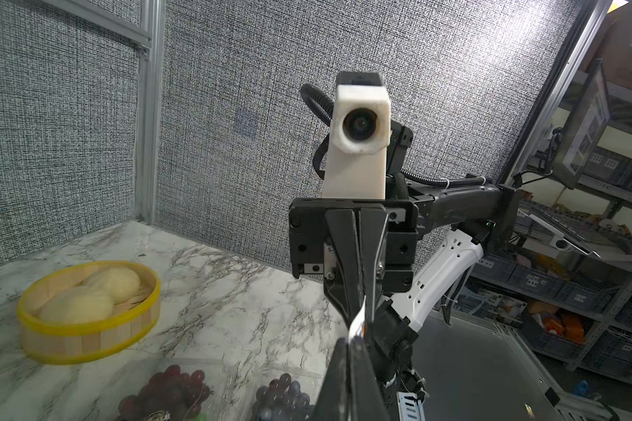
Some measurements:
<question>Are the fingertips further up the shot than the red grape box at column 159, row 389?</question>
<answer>yes</answer>
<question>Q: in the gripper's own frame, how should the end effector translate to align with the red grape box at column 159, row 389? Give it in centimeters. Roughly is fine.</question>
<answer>left by 23 cm and down by 23 cm</answer>
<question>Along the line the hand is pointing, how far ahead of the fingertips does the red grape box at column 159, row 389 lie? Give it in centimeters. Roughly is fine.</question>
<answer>11 cm</answer>
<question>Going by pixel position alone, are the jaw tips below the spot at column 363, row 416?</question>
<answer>no</answer>
